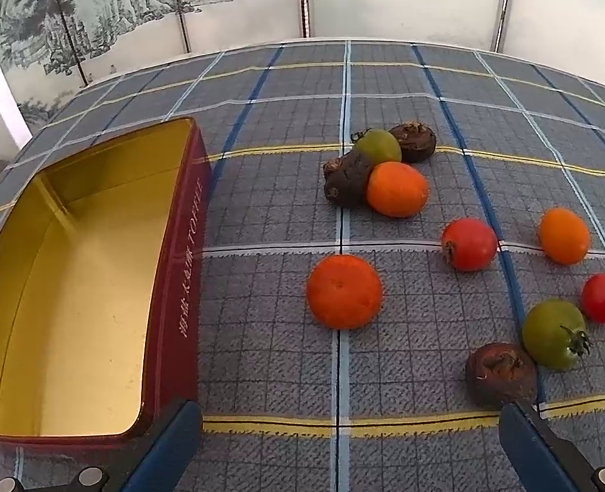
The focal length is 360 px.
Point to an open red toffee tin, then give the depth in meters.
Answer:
(182, 276), 0.180 meters

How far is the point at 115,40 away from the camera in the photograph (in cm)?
101.5

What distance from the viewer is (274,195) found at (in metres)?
0.257

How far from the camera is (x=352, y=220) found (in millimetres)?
231

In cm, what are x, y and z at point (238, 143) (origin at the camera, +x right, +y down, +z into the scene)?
(-6.0, -9.4, 31.3)

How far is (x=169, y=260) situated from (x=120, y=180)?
177 millimetres

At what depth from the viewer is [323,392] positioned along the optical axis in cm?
15.8

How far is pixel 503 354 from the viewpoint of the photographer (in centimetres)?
14.0

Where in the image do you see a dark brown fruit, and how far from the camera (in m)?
(501, 374), 0.133 m

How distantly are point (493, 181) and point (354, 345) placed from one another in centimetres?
17.7

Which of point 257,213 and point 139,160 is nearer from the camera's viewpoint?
point 257,213

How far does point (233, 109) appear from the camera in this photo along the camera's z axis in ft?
1.195

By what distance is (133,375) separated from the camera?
176 mm

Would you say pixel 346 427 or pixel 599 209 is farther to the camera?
pixel 599 209

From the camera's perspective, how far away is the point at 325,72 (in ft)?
1.353

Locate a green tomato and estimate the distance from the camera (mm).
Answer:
(553, 333), 132 mm

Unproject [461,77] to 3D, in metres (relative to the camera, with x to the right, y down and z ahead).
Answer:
(0.196, -0.228, 0.392)

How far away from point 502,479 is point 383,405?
0.070m

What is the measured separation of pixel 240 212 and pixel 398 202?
109 millimetres

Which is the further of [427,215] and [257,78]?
[257,78]
